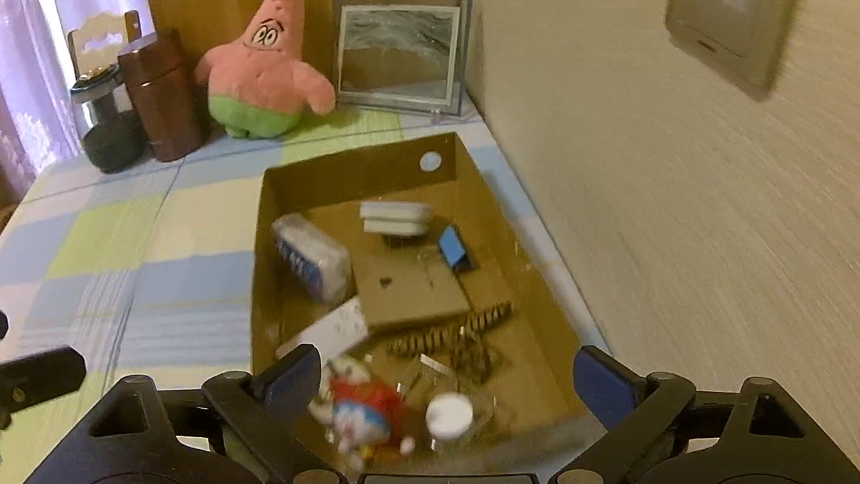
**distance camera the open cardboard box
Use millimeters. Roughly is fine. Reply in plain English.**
Around 368 mm.

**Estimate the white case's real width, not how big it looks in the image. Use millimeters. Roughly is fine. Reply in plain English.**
I'd put it at 33 mm.

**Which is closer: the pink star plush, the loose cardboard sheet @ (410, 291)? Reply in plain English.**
I'd say the loose cardboard sheet.

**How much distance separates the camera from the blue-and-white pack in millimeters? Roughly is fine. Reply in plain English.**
It's roughly 359 mm from the lens.

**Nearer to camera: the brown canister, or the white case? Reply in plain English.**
I'd say the white case.

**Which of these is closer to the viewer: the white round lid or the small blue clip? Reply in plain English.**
The white round lid is closer to the camera.

